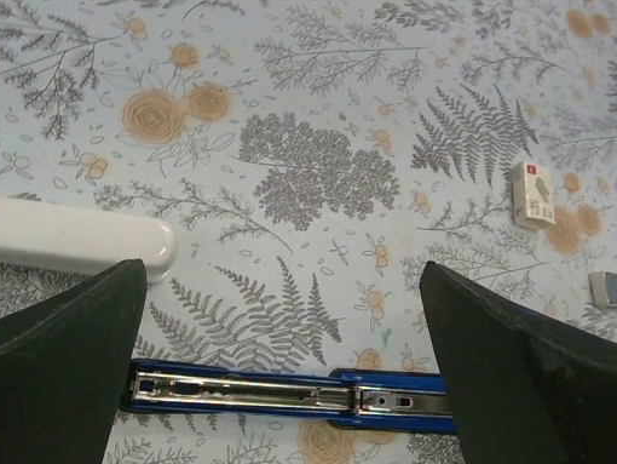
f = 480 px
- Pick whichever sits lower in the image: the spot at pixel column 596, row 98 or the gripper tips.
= the gripper tips
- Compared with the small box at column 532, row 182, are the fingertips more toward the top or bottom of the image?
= bottom
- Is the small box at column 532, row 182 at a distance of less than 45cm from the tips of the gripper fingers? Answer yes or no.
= yes
